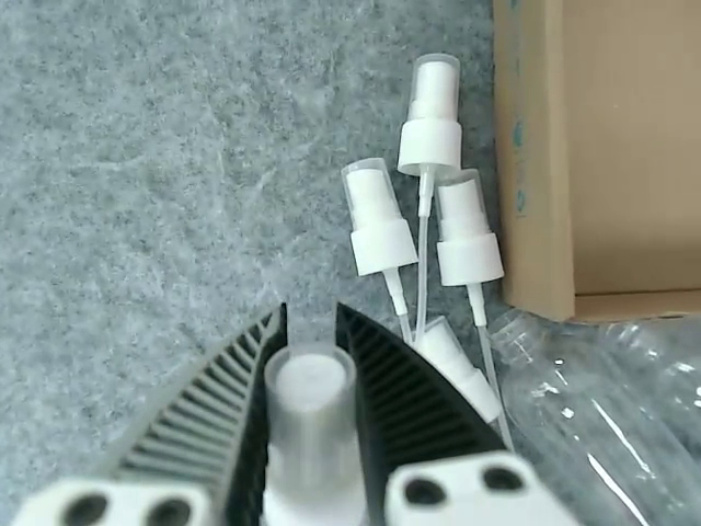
<question>Depth to the surface at (205, 20), please. Reply in plain English.</question>
<answer>The surface at (205, 20) sits 18.8 centimeters from the camera.</answer>
<question>I'd like to know the distance between the surface at (275, 41) and the surface at (462, 45). Reply in plain English.</question>
<answer>The vector from the surface at (275, 41) to the surface at (462, 45) has a length of 7.2 centimeters.</answer>
<question>How far apart, point to point, are the surface at (238, 202) and the surface at (58, 89)? Reply in plain English.</question>
<answer>The direct distance between the surface at (238, 202) and the surface at (58, 89) works out to 8.1 centimeters.</answer>
<question>Compute the depth of the surface at (58, 89) in camera coordinates. Reply in plain English.</question>
<answer>The camera is separated from the surface at (58, 89) by 18.9 centimeters.</answer>
